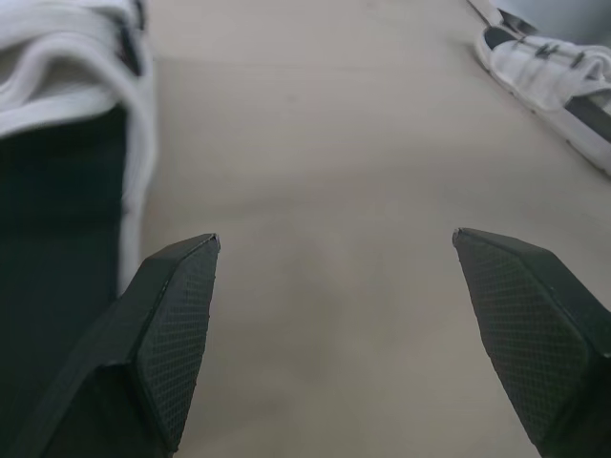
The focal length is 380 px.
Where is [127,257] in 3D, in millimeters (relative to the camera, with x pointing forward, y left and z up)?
(117, 56, -10)

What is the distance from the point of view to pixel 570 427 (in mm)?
62

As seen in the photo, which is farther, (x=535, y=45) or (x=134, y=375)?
(x=535, y=45)

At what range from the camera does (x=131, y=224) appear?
4.81 inches

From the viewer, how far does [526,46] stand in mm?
391

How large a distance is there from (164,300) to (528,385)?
0.228 ft

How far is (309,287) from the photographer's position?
0.544 feet

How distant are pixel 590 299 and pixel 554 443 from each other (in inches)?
1.02

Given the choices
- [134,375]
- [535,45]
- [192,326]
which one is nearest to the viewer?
[134,375]

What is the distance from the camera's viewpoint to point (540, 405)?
67 mm

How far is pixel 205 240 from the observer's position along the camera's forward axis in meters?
0.094

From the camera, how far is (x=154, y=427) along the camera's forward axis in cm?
6.3

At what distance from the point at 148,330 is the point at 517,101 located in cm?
48.6

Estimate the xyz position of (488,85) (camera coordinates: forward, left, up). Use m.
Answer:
(0.426, -0.204, 0.158)

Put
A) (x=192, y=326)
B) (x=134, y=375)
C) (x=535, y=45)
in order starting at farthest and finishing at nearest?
(x=535, y=45), (x=192, y=326), (x=134, y=375)

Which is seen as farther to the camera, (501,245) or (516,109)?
(516,109)

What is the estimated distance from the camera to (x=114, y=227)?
11.8cm

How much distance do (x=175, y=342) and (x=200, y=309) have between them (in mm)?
16

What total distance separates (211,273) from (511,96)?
455 millimetres

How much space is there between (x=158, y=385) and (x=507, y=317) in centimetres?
6.8

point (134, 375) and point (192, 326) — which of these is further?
point (192, 326)

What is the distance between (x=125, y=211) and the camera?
0.123 meters

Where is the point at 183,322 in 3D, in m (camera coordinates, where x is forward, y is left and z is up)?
(0.074, 0.025, -0.019)
